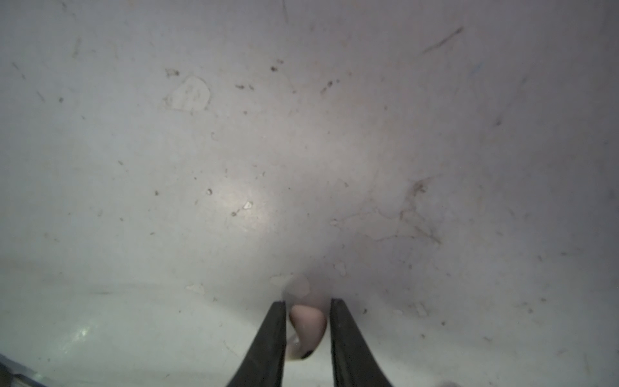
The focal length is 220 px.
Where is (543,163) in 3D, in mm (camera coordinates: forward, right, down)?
(78, 86, -9)

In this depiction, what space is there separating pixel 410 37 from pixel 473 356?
0.128 metres

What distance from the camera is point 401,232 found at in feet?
0.290

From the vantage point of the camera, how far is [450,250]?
8.8 centimetres

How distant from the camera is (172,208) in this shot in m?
0.093

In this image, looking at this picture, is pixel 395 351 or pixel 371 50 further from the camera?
pixel 395 351

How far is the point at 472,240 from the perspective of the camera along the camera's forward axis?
8.7 cm

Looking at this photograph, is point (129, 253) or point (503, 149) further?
point (129, 253)

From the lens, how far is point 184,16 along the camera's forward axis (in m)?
0.077

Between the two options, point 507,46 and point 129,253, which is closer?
point 507,46

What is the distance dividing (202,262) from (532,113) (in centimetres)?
13.9

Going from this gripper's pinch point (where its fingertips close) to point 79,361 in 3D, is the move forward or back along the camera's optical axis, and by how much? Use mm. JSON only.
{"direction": "forward", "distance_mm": 23}

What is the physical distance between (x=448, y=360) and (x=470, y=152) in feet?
0.293

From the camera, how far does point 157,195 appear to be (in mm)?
92

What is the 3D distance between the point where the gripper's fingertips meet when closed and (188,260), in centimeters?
5.8

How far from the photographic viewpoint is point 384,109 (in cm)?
7.9

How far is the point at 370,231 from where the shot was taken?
0.090 m

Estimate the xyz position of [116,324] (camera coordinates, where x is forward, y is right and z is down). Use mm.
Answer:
(110, -96, 64)

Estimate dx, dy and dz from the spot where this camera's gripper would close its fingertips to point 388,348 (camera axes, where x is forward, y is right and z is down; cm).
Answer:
(0.6, 3.8, 1.9)

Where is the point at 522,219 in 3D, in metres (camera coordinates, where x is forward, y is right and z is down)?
(0.083, 0.083, 0.011)

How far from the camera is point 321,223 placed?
0.297 ft

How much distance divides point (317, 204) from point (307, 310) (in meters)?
0.046

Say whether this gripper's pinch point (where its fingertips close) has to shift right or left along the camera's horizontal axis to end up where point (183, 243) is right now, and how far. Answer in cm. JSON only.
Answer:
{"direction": "left", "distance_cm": 5.5}

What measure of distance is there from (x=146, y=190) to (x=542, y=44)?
15.3 cm

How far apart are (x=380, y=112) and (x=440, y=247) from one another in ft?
0.186
